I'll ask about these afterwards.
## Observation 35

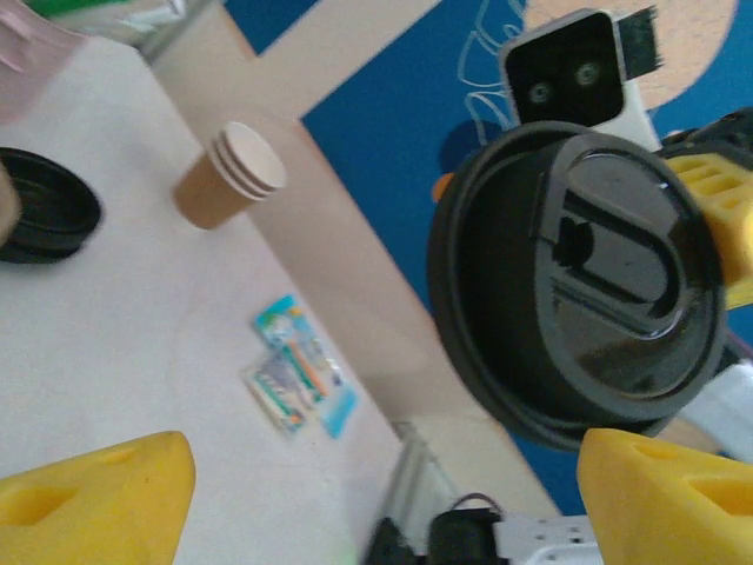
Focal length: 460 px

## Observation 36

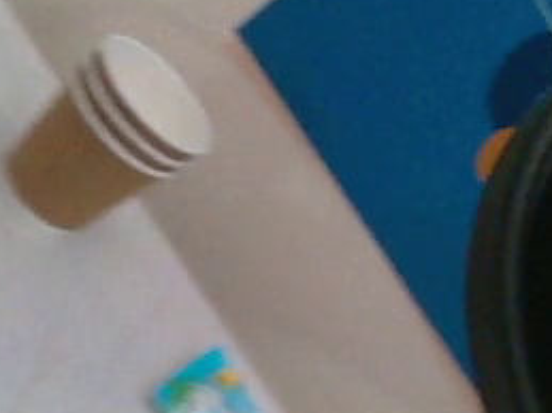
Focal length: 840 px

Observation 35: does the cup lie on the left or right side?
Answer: Left
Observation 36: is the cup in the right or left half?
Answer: Left
